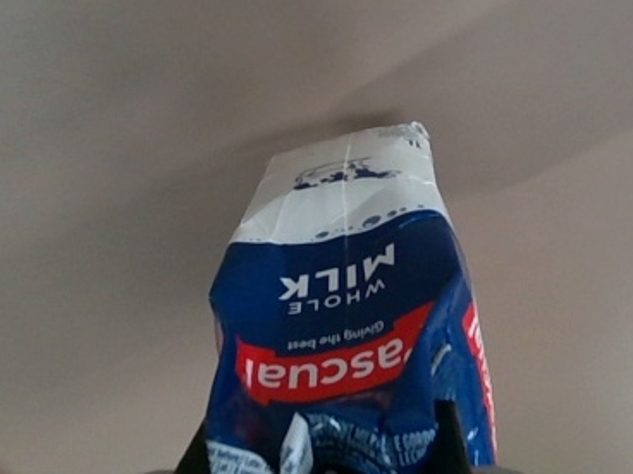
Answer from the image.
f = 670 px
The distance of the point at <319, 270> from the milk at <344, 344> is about 27 millimetres.
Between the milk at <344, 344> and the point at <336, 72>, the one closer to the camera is the milk at <344, 344>.
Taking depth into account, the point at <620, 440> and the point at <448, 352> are 415 millimetres apart.
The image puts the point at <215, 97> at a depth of 334 millimetres.
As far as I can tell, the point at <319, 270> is 163 millimetres from the camera.
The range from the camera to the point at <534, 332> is 423 millimetres.
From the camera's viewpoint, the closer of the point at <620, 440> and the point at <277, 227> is the point at <277, 227>.
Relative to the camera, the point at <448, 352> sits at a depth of 141 millimetres.
